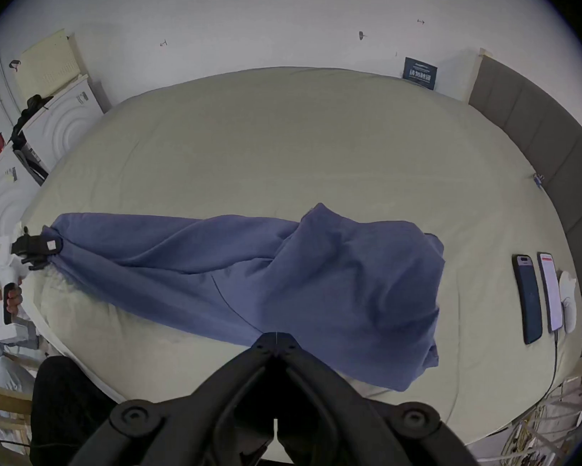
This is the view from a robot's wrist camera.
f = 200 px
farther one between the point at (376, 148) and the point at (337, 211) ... the point at (376, 148)
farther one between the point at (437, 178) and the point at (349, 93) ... the point at (349, 93)
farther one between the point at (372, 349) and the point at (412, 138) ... the point at (412, 138)
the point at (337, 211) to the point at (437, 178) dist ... 20.8 cm
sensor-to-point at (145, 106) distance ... 61.0 cm
